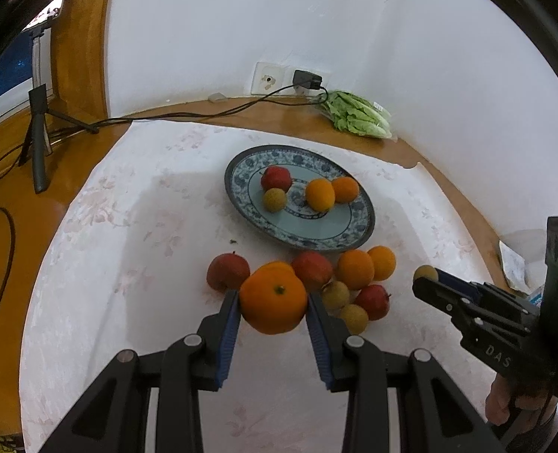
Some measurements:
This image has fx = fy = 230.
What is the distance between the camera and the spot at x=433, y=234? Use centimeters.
The camera is 29.9 centimeters from the spot at x=433, y=234.
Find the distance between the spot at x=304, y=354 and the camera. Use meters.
I'd estimate 0.149 meters.
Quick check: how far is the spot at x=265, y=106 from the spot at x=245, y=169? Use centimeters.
About 28.6 centimeters.
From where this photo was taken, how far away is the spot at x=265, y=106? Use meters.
The depth is 0.461 meters.
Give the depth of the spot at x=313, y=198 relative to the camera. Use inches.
That's 9.2 inches.
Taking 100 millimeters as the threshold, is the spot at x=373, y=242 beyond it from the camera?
yes
